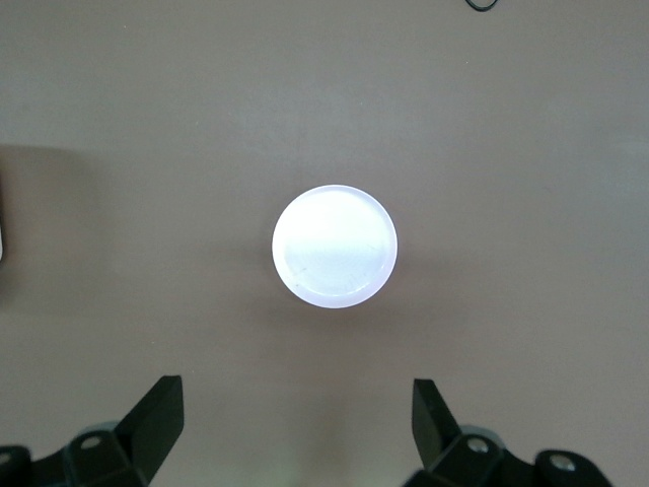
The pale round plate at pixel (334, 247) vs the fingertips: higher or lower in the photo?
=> Higher.
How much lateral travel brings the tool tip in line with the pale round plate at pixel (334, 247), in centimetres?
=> 2.6 centimetres right.
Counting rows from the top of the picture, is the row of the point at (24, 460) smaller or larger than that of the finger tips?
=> Larger.
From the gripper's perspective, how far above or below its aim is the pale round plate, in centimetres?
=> 0.6 centimetres up.
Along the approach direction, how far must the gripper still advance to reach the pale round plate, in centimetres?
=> 43.8 centimetres.
